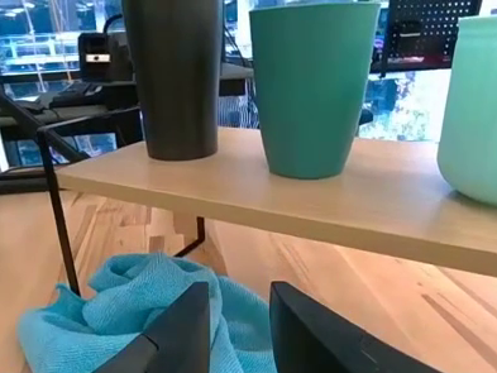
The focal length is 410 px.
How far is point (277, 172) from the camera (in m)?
0.289
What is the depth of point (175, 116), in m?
0.319
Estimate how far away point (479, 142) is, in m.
0.207
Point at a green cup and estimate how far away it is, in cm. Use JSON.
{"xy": [314, 38], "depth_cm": 22.9}
